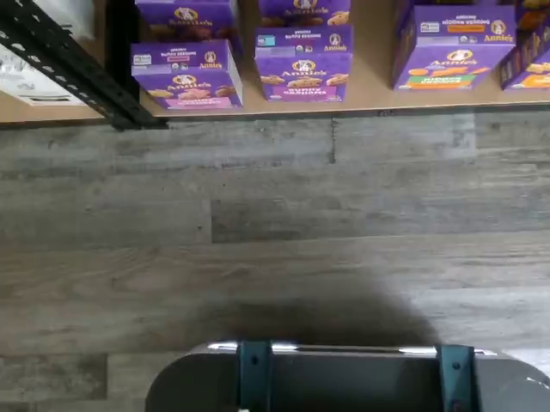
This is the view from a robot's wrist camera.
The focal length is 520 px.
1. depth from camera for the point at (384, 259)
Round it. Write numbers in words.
thirty-eight inches
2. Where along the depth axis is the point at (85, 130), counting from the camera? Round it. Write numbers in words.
forty inches
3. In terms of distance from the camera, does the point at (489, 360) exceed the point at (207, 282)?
no
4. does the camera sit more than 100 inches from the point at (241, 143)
no
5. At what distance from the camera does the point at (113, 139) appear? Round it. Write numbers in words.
forty inches
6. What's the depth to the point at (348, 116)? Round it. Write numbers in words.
thirty-nine inches
